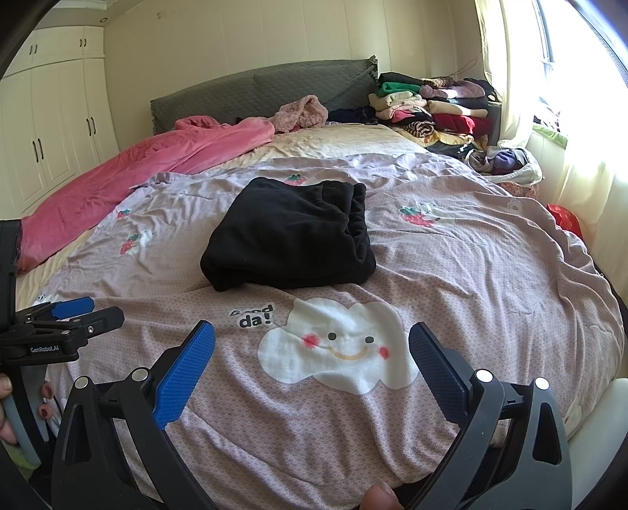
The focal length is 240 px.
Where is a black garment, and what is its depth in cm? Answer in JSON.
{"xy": [282, 236], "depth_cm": 25.4}
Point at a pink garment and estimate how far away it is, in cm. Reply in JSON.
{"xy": [199, 144], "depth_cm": 91.1}
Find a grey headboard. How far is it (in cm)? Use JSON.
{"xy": [343, 84], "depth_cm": 165.9}
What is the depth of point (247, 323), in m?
0.220
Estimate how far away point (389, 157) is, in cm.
64.0
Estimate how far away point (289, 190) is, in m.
0.383
